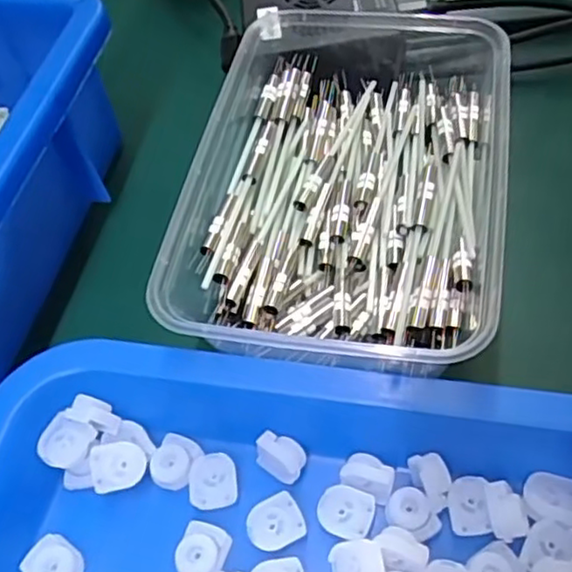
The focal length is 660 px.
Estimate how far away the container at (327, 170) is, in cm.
27.9
